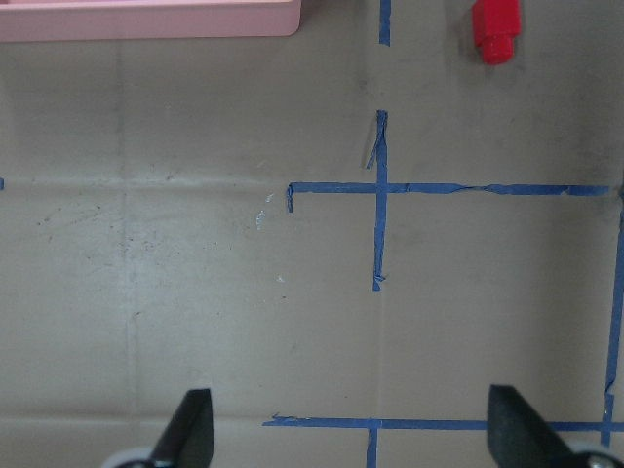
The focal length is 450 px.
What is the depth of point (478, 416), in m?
0.465
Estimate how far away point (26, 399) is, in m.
0.468
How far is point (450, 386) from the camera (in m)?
0.462
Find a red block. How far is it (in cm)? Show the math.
Position in the image: (494, 17)
Edges: (474, 32), (519, 32)
Apparent span = 519 − 474 = 45 px
Real span ≈ 3.8 cm
Distance = focal length × real span ÷ apparent span = 450 × 3.8 ÷ 45 = 38.0 cm
